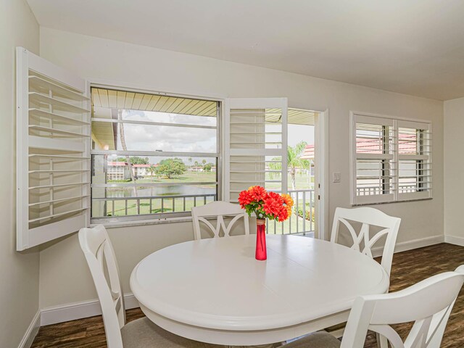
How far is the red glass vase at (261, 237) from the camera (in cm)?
148.7
